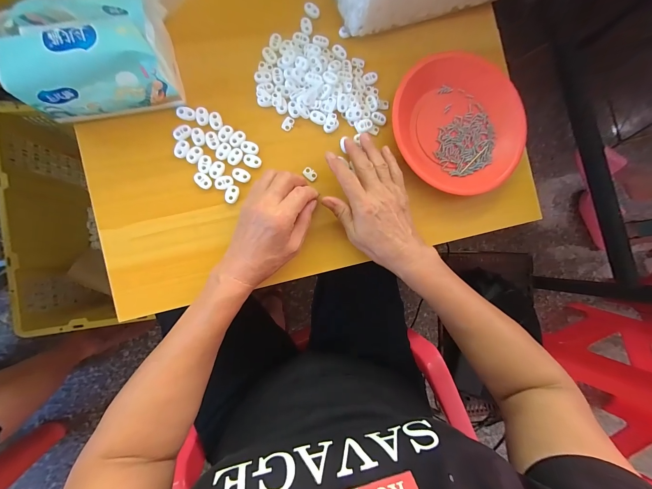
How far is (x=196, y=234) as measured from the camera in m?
0.34

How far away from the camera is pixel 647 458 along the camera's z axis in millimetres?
1062

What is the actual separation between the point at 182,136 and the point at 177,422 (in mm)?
326

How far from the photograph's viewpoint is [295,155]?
37.0cm

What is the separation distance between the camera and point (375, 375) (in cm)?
42.0

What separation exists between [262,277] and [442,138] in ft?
1.05

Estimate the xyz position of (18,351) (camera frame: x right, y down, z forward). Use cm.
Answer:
(-83.0, 29.0, 74.6)

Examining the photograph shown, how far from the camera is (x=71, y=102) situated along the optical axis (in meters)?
0.29

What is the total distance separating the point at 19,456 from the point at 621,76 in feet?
8.03

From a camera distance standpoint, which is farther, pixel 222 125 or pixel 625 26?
pixel 625 26

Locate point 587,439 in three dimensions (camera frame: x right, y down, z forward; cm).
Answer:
(23.6, 17.6, 24.9)

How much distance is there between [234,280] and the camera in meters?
0.30

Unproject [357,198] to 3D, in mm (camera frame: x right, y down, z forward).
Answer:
(36, -54, 324)

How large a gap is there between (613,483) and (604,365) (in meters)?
0.81

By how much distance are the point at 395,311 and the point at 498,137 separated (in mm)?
312

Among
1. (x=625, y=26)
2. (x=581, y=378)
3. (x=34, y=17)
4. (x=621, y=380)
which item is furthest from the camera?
(x=625, y=26)

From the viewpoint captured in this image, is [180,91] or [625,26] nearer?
[180,91]

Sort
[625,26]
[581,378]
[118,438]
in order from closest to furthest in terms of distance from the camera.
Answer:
1. [118,438]
2. [581,378]
3. [625,26]

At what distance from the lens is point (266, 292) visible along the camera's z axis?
0.80 metres

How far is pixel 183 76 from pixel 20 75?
0.15 m

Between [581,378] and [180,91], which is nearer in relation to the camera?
[180,91]

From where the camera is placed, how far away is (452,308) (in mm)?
316

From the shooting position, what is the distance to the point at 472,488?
7.02 inches
